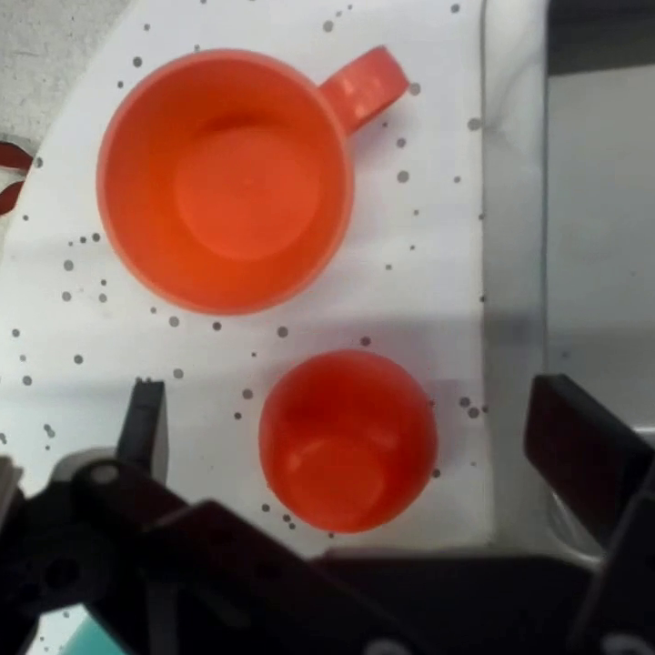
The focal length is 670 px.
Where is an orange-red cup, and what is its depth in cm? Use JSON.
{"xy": [226, 171], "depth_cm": 18.7}
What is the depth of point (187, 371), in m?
0.21
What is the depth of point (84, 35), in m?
0.73
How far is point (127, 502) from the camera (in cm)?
10.5
